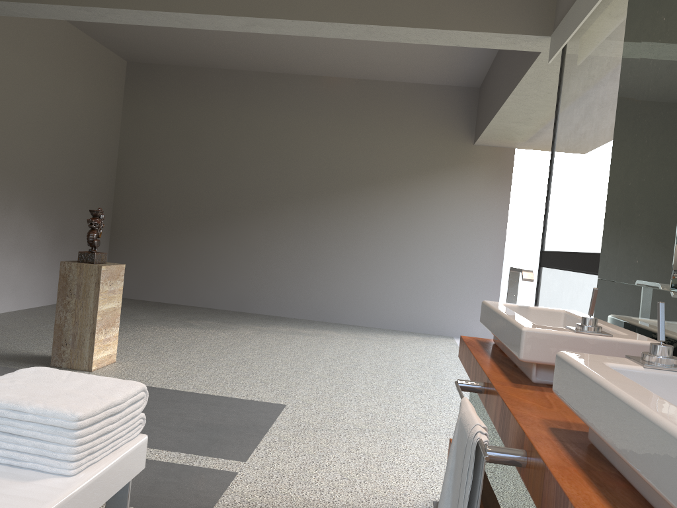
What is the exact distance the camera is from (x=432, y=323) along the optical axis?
279 inches

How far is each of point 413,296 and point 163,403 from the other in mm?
4231

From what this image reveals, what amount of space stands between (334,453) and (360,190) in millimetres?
4662

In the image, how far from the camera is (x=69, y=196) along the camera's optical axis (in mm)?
6496

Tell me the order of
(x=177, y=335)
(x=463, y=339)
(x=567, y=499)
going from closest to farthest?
(x=567, y=499)
(x=463, y=339)
(x=177, y=335)

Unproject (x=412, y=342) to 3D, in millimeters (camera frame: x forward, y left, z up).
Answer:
(6303, -793, -1019)

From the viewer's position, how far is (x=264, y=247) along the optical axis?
729cm

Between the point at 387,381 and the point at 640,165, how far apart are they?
2928 mm

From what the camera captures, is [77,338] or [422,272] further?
[422,272]

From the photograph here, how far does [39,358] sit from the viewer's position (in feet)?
13.2

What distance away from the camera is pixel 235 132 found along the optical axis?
732cm

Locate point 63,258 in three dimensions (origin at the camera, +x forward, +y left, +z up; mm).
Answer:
(6518, 3054, -113)

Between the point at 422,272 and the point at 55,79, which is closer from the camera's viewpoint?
the point at 55,79

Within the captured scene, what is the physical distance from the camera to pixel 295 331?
20.6ft

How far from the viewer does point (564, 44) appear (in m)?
3.06

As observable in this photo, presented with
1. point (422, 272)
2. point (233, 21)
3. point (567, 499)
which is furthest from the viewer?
point (422, 272)

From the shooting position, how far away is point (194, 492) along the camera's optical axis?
2261mm

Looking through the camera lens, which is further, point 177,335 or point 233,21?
point 177,335

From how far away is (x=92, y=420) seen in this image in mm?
1210

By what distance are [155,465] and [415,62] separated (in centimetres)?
507

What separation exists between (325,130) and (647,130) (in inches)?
221

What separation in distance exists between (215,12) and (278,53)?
3.00m

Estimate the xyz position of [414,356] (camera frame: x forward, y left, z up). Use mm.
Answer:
(5520, -719, -1023)
